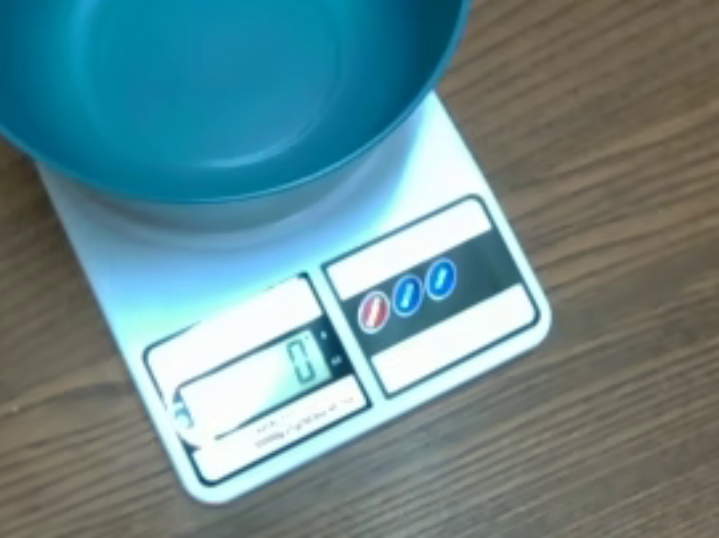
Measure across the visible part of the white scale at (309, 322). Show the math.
Physical size ≈ 15.0 cm
Edges: (119, 344), (481, 178)
Size in the image = √((481 - 119)² + (344 - 178)²) = 398 px
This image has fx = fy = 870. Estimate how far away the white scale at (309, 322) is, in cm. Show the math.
Depth = focal length × physical size / size in the image = 870 × 15.0 / 398 = 32.8 cm
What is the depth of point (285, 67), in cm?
32.3
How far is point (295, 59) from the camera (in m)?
0.323
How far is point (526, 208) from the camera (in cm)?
35.5
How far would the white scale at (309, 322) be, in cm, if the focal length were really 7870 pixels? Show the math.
Depth = focal length × physical size / size in the image = 7870 × 15.0 / 398 = 296.6 cm
